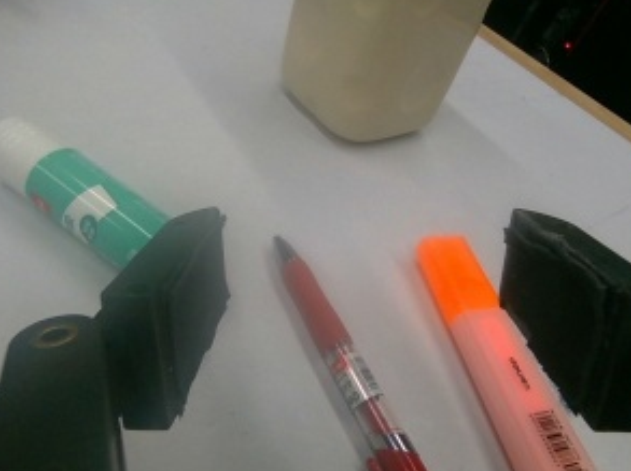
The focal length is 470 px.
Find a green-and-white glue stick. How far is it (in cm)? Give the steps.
Location: (74, 196)
Endpoints: (49, 213), (91, 159)
Apparent size = √((91 − 49)² + (213 − 159)²) = 68 px
Actual size ≈ 2.4 cm
Depth = focal length × actual size ÷ apparent size = 470 × 2.4 ÷ 68 = 16.6 cm
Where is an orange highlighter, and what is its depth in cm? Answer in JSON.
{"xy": [496, 358], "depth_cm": 16.9}
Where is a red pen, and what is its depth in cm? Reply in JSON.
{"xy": [345, 366], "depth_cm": 15.8}
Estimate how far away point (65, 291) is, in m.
0.158
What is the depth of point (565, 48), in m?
1.851
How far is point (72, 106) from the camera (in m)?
0.227
